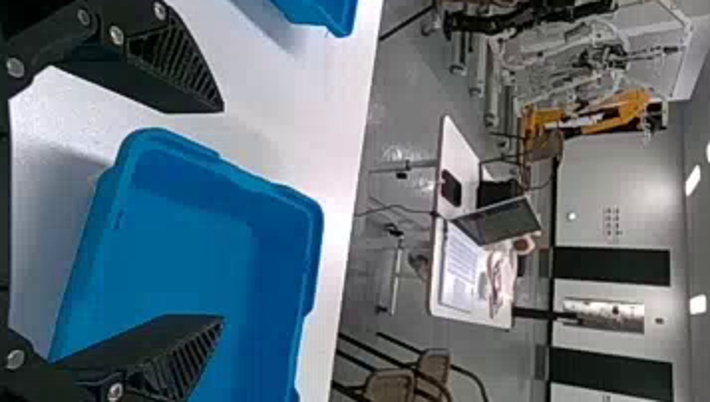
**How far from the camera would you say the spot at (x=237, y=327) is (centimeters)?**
47 centimeters

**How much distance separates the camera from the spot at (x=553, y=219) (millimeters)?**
7376 millimeters

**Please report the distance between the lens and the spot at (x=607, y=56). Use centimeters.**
378 centimeters

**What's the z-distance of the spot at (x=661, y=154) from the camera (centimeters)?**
670 centimeters

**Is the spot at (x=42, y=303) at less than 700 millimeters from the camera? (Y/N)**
Y

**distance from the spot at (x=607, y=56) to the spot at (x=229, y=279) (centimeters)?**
431 centimeters

